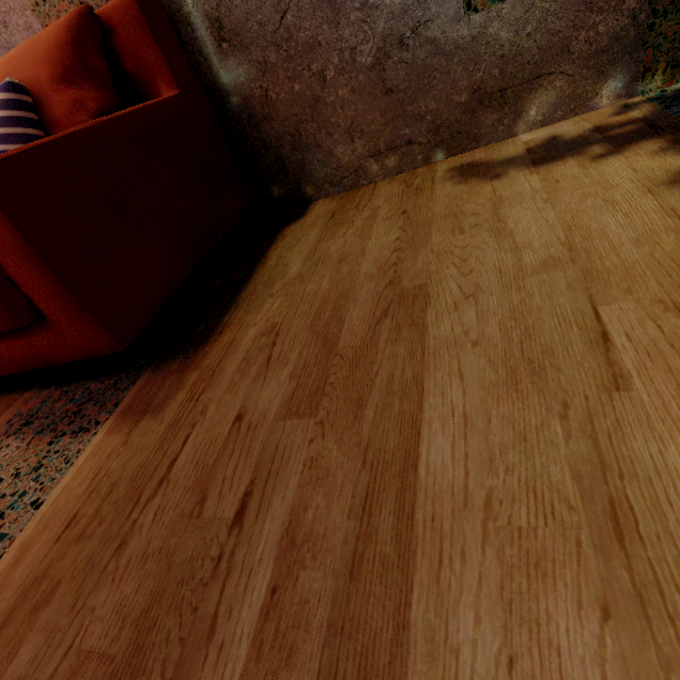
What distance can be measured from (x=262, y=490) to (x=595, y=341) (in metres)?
0.60

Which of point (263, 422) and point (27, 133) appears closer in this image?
point (263, 422)

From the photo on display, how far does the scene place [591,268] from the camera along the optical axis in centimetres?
79

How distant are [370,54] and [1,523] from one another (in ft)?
5.74

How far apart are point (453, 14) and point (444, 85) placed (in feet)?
0.63

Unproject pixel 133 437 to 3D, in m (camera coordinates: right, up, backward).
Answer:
(-0.48, -0.23, -0.91)

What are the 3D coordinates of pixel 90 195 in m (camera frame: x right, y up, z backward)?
(-0.64, 0.37, -1.02)

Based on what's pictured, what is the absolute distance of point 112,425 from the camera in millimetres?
987

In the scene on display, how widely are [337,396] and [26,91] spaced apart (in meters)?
1.42

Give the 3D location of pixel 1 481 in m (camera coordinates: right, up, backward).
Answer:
(-0.86, -0.36, -0.97)

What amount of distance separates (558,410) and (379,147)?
1.38 m

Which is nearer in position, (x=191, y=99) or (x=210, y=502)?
(x=210, y=502)

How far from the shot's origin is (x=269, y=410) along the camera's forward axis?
0.81m

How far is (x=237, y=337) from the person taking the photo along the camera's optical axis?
1.10 meters

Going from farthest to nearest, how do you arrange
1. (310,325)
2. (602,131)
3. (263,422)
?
1. (602,131)
2. (310,325)
3. (263,422)

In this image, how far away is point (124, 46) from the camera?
1393 mm

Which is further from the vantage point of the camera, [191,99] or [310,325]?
[191,99]

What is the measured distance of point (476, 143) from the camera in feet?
5.10

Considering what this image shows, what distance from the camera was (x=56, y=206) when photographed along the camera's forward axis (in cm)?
93

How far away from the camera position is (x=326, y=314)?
1025 millimetres

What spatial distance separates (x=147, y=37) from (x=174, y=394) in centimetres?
123

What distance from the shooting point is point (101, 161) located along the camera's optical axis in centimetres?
107

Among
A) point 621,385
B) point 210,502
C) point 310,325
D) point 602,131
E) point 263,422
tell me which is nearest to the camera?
point 621,385
